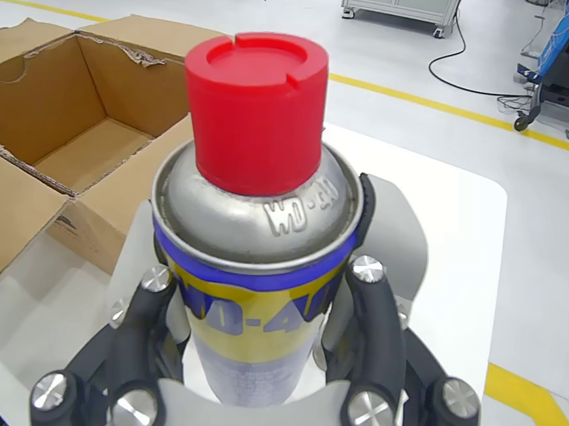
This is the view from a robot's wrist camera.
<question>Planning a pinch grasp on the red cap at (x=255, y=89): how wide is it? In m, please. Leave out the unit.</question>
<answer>0.030</answer>
